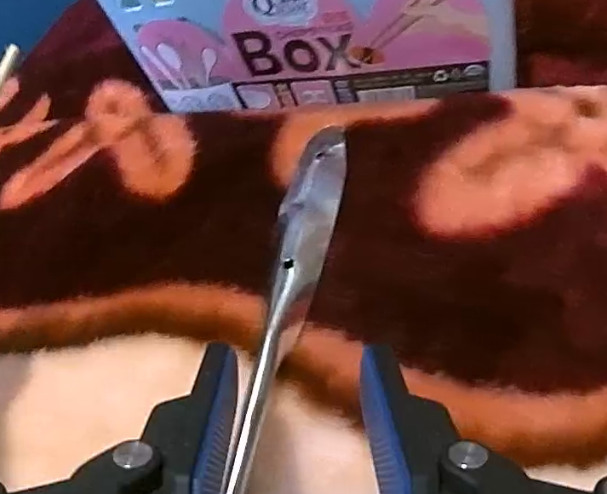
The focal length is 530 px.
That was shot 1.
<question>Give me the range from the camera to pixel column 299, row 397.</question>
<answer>Roughly 0.156m.</answer>
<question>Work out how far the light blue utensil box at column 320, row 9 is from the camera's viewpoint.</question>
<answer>I'd estimate 0.194m.</answer>
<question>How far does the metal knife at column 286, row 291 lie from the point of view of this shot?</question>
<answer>Approximately 0.173m.</answer>
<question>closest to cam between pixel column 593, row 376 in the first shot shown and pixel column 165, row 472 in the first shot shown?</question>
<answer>Pixel column 165, row 472 in the first shot shown is in front.</answer>
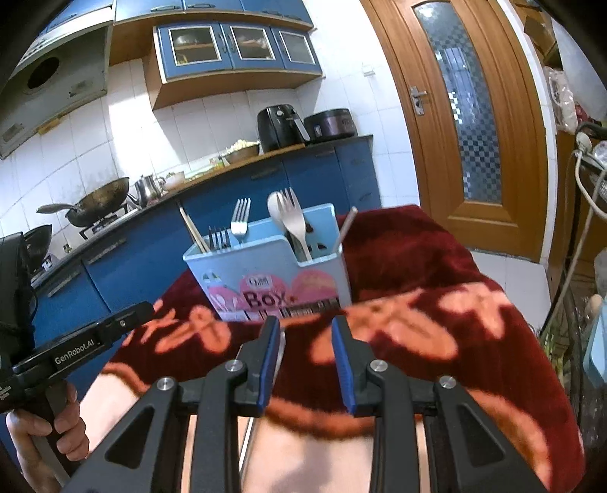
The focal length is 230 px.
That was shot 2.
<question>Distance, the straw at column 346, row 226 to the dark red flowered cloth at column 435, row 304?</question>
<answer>It comes to 0.126m.</answer>
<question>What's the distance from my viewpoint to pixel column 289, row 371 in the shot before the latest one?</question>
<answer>Estimated at 0.163m.</answer>
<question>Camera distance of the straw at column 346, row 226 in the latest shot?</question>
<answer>The depth is 0.208m.</answer>
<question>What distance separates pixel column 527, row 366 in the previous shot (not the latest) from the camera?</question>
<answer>0.140m.</answer>
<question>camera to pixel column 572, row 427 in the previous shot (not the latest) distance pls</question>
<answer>It's roughly 0.125m from the lens.</answer>
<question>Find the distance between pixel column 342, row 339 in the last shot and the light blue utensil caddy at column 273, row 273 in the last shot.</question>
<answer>Looks like 0.159m.</answer>
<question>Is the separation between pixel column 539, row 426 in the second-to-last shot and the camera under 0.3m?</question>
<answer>yep</answer>
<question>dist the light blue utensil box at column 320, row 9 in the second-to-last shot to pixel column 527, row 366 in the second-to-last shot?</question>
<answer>Roughly 0.152m in a straight line.</answer>
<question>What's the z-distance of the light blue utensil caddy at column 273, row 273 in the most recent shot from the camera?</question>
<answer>Around 0.249m.</answer>
